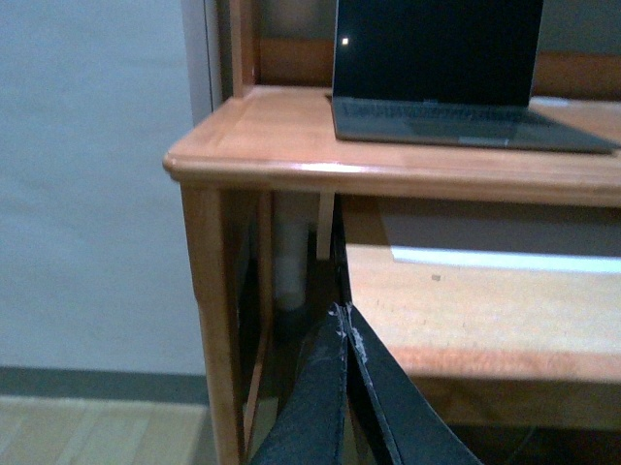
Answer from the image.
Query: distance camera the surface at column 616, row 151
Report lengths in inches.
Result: 16.6 inches
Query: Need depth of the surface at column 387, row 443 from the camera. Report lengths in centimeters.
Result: 6.2 centimeters
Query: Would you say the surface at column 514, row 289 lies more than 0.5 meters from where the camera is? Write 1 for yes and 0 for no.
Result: 0
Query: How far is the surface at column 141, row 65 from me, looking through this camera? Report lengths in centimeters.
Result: 56.9 centimeters
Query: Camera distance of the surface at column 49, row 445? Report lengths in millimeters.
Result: 840 millimeters
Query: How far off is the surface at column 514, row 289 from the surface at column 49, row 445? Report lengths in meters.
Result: 0.991 meters
